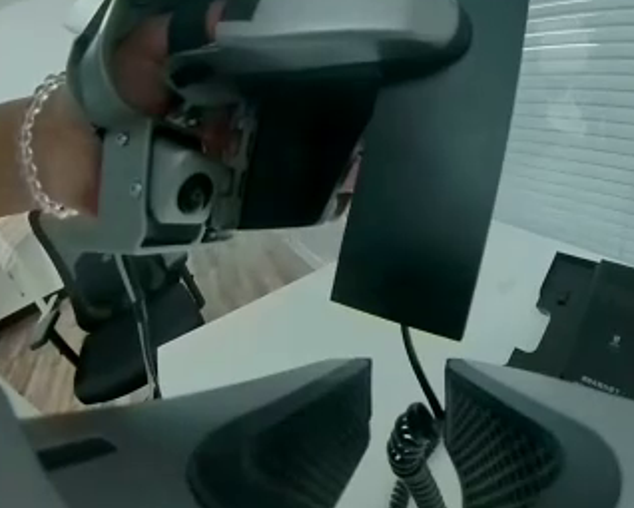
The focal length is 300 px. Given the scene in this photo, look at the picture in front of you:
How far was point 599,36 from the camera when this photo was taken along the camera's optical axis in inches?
8.49

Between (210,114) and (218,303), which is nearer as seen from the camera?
(210,114)

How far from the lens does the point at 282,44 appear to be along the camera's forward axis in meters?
0.104

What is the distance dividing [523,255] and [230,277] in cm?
181.4

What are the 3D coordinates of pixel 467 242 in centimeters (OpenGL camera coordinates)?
(5.2, 0.4, -9.6)

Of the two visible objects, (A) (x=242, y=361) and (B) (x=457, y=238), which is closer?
(B) (x=457, y=238)

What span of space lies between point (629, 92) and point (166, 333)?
4.712ft

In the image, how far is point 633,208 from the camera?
0.275 m

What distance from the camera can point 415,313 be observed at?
0.107 meters

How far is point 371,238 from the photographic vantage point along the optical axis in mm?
113

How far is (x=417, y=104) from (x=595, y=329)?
234 millimetres

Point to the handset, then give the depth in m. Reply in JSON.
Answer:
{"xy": [437, 94], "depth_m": 0.095}

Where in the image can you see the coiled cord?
(411, 487)

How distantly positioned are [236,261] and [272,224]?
2000mm

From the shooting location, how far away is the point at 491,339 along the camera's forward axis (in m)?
0.307

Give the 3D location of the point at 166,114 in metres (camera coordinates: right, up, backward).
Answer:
(-0.076, 0.064, -0.139)

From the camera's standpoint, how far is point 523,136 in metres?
0.399

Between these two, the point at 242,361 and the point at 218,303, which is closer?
the point at 242,361

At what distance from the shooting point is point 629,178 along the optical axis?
0.265 metres
